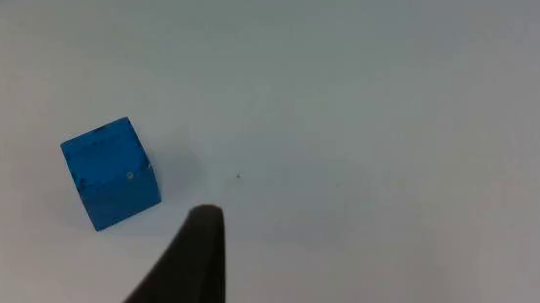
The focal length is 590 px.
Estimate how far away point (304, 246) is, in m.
0.41
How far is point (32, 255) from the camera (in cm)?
41.6
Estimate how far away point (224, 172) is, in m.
0.45
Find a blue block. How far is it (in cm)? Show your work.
Location: (110, 172)
Edge pixels: (93, 129), (130, 215)
Apparent span = √((130 - 93)² + (215 - 129)²) = 94 px
Real span ≈ 6.8 cm
Depth = focal length × real span / apparent span = 590 × 6.8 / 94 = 42.7 cm
